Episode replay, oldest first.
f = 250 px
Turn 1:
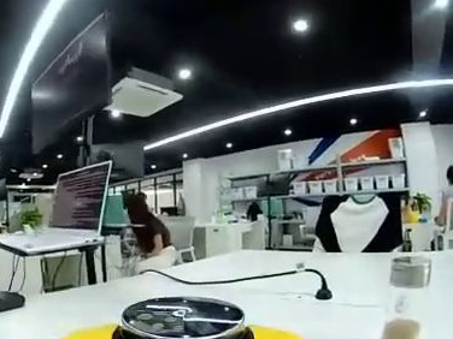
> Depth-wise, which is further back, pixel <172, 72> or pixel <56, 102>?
pixel <172, 72>
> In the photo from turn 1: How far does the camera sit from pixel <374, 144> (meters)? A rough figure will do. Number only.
4.5
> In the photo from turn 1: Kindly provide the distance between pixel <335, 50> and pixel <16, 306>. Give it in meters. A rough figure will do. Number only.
3.7
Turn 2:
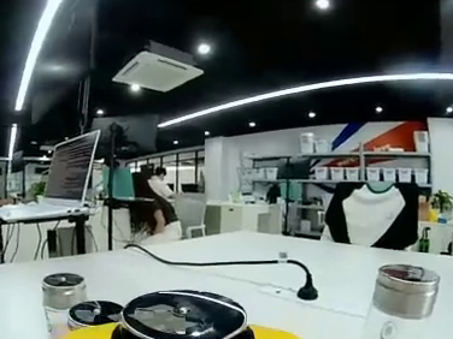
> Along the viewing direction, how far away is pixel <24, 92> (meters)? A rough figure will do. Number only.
3.0
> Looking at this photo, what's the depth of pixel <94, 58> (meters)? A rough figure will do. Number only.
0.5
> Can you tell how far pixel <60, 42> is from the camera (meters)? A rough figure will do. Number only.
0.7
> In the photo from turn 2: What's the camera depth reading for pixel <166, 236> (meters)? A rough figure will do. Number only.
2.0
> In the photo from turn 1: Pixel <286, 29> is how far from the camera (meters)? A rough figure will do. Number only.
2.6
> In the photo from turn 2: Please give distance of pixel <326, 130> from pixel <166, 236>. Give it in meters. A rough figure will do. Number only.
4.4
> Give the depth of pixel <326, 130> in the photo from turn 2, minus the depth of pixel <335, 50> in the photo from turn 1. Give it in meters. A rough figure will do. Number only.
2.3
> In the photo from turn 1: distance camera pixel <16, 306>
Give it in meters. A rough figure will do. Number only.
0.3
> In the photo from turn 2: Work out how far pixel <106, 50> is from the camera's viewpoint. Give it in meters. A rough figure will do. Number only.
2.9
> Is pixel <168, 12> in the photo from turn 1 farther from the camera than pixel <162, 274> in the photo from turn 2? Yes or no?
Yes
